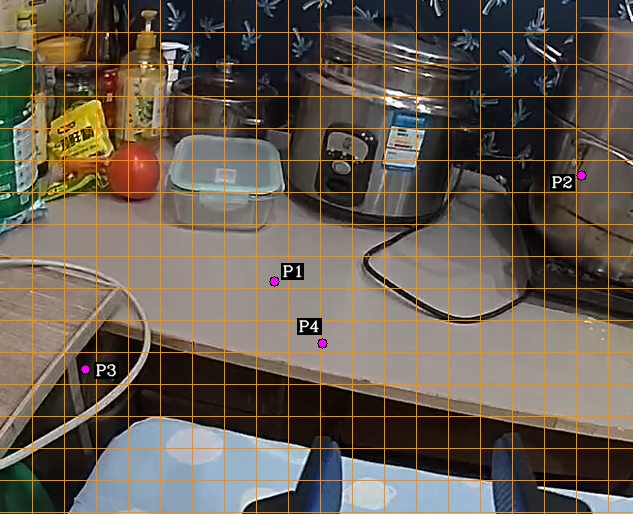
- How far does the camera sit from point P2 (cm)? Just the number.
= 64.4
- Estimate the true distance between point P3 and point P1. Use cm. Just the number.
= 24.9
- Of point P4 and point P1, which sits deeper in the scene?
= point P1
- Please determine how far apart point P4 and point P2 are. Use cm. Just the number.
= 37.8
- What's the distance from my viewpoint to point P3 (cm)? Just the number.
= 62.7
